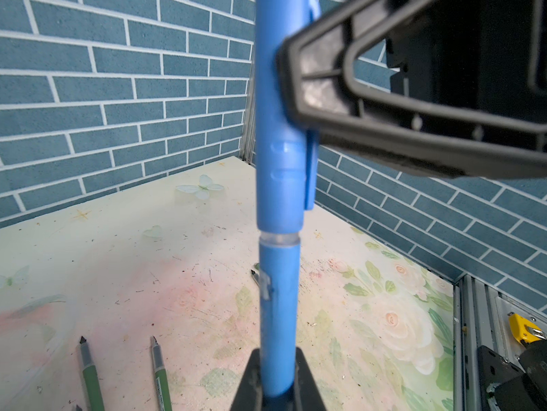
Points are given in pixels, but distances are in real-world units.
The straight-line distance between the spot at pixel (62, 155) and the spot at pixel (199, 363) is 0.40 metres.
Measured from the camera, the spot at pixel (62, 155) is 0.40 metres away.
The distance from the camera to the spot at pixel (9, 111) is 0.33 metres.
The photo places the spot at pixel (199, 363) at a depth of 0.28 metres.
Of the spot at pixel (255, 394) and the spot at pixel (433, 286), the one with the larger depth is the spot at pixel (433, 286).
